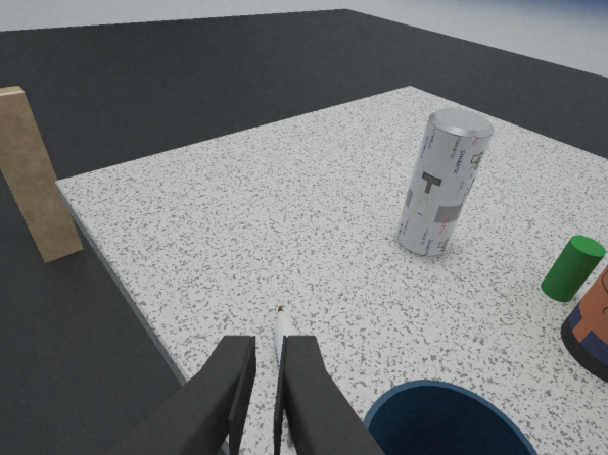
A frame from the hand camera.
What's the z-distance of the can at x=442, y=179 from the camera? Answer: 31.8 centimeters.
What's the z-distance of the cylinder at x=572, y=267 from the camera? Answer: 31.9 centimeters.
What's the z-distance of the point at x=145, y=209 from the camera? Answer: 40.2 centimeters.
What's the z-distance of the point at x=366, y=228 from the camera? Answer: 40.4 centimeters.
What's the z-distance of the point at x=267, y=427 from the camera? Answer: 24.0 centimeters.
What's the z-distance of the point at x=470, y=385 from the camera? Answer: 27.2 centimeters.
